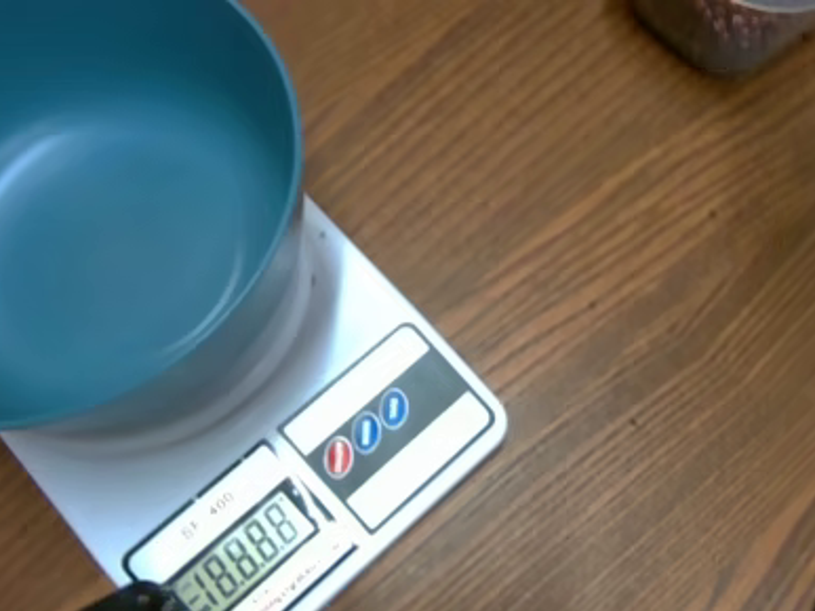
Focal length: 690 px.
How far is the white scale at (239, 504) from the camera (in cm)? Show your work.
Actual size: about 15.0 cm
Opposite edges: (106, 572), (412, 308)
Size in pixels = sqrt((412 - 106)^2 + (572 - 308)^2) = 404 px
Distance = focal length * actual size / size in pixels = 690 * 15.0 / 404 = 25.6 cm
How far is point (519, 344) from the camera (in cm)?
30.3
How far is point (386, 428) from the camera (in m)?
0.270
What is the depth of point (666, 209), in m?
0.326
